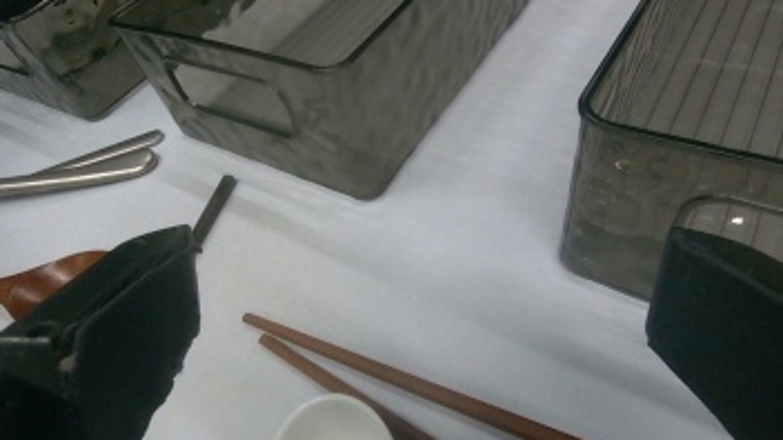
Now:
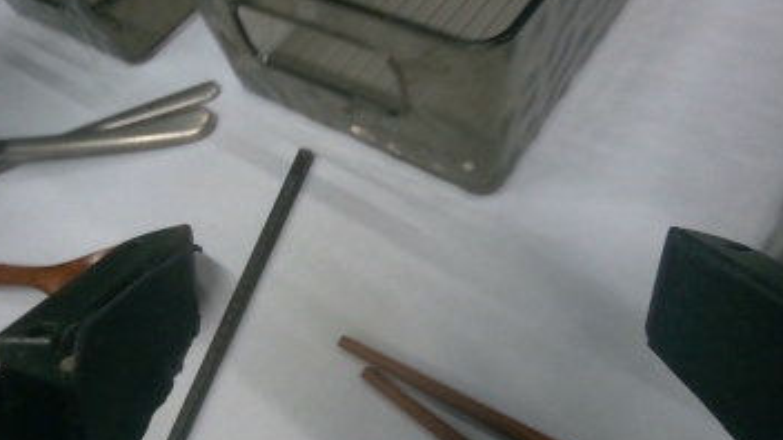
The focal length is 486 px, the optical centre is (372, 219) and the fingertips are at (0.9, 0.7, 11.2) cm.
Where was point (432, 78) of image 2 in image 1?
[308, 102]
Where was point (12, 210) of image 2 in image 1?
out of view
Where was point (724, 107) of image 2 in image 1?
[555, 125]
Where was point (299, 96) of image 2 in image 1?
[224, 134]
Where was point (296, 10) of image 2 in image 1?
[211, 59]
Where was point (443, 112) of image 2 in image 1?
[321, 130]
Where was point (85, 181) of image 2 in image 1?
[41, 213]
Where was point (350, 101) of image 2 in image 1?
[259, 131]
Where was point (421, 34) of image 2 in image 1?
[291, 66]
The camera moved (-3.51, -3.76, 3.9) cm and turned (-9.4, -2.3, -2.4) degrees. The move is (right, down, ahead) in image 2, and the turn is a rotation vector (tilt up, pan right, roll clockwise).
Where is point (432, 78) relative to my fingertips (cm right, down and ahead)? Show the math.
Match in image 1: (308, 102)
Lens distortion: small
Without the rotation = (308, 102) rotated by (9.4, 2.3, 2.4) degrees = (332, 12)
Shift in x = 332 - 432 = -100 px
Pixels from centre = 332 - 372 = -40 px
Depth = (focal length * move right - pixels from centre * move ahead) / shift = (486 * (-3.51) - (-40) * 3.9) / (-100) = (-1705.86 - (-156)) / (-100) = -1549.86 / (-100) = 15.5 cm
Right of the camera = (x - centre x) * depth / focal length = (432 - 372) * 15.5 / 486 = 1.9 cm
Down from the camera = (y - centre y) * depth / focal length = (78 - 219) * 15.5 / 486 = -4.5 cm
From the fingertips = (right, down, depth) - fingertips = (1.9, -4.5, 15.5) - (0.9, 0.7, 11.2) = (1.0, -5.2, 4.3) cm
Is that point where the fingertips would close? no
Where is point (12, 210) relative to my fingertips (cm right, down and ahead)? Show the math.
Match in image 1: out of view, so can't triangulate
Depth ~ 24.1 cm
Right of the camera ~ -18.1 cm
Down from the camera ~ -0.5 cm
From the fingertips = (right, down, depth) - fingertips = (-18.1, -0.5, 24.1) - (0.9, 0.7, 11.2) = (-19.0, -1.2, 12.9) cm
Is that point where the fingertips would close? no
